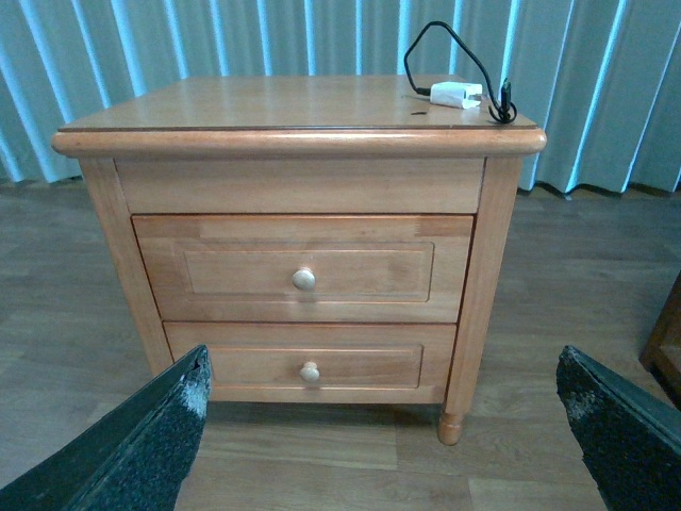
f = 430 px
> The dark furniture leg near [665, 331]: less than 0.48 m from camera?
nope
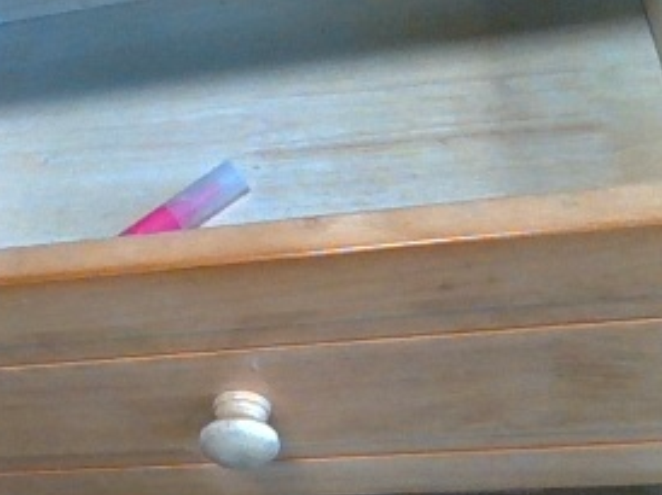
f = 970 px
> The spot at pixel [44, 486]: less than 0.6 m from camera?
yep
